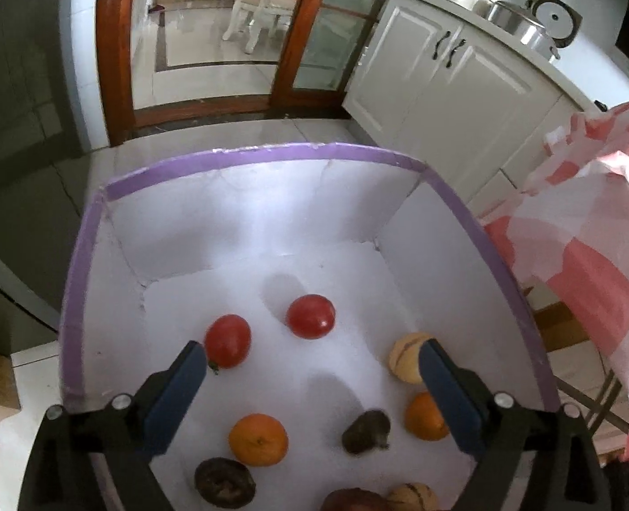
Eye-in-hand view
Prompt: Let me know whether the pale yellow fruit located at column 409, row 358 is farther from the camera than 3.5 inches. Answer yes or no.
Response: Yes

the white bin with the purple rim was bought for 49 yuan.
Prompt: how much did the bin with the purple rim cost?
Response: 49 yuan

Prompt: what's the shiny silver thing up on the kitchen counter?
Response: it's a metal cooking pot.

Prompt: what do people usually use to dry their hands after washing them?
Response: a towel

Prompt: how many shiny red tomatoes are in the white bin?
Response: there are two of them.

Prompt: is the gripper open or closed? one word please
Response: open

